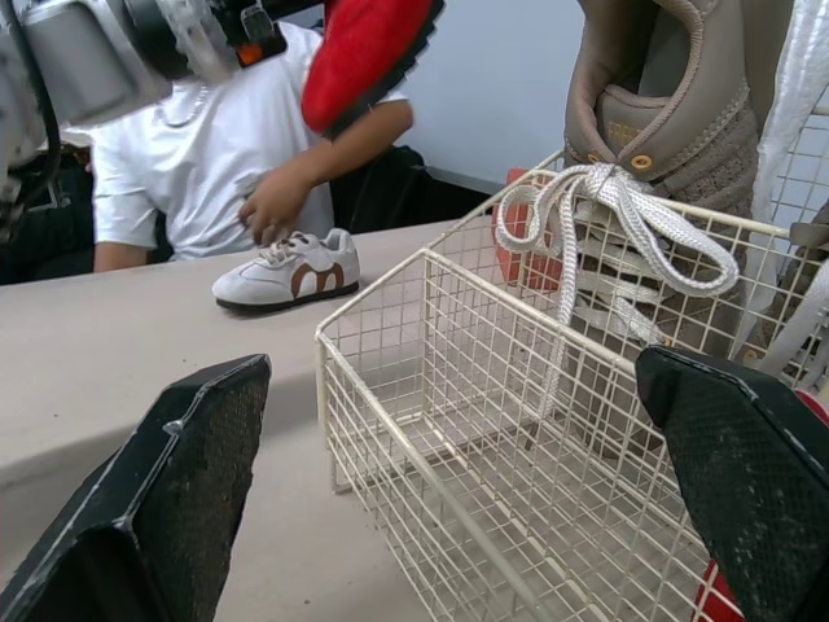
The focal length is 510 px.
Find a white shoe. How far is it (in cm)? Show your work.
Position in the image: (303, 268)
Opposite edges: (213, 288), (357, 255)
Size in the image = sqrt((357 - 213)^2 + (288 - 255)^2) = 148 px
True size ≈ 14.7 cm
Depth = focal length * true size / size in the image = 510 * 14.7 / 148 = 50.7 cm
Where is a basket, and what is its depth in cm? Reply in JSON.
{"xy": [522, 502], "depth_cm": 29.1}
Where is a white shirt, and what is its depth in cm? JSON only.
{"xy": [194, 171], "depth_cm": 85.5}
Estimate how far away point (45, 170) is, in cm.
23.1
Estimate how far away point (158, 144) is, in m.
0.836
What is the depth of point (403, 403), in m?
0.372
